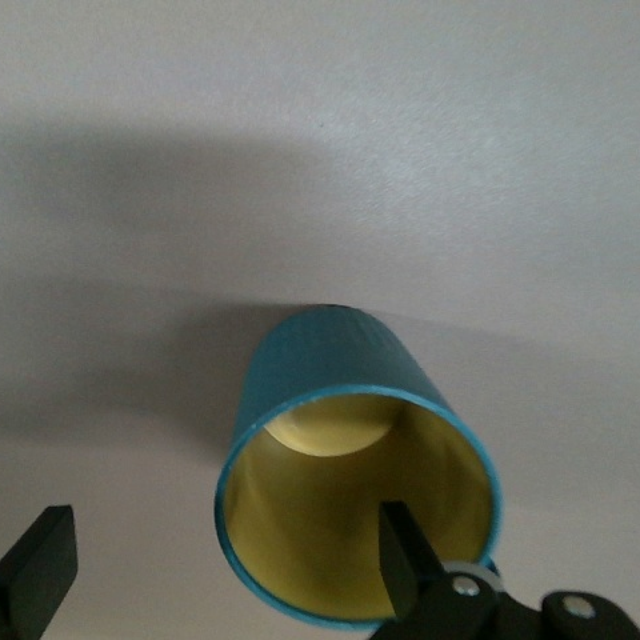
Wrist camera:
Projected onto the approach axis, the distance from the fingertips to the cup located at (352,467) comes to 6.5 cm.
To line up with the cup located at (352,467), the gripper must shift right.
